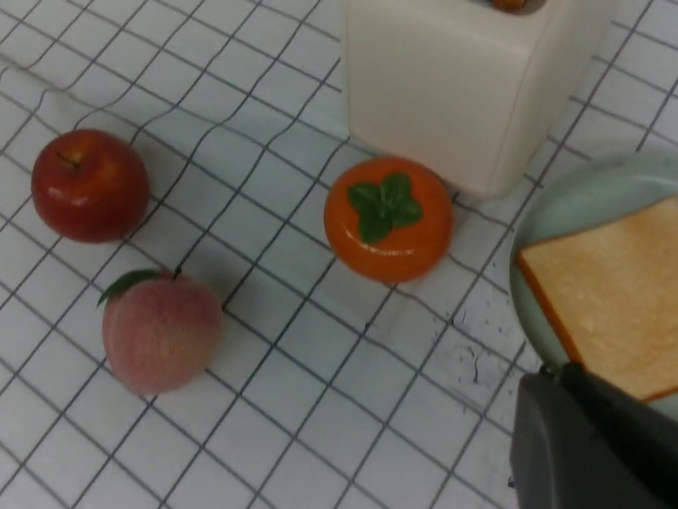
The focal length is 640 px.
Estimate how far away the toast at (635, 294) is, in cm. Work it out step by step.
Physical size ≈ 11.4 cm
Opposite edges: (610, 223), (671, 393)
Size in the image = sqrt((671 - 610)^2 + (393 - 223)^2) = 181 px
Distance = focal length * physical size / size in the image = 640 * 11.4 / 181 = 40.3 cm
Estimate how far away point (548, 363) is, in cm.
41.5
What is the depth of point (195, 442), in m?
0.435
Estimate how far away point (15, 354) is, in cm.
48.0
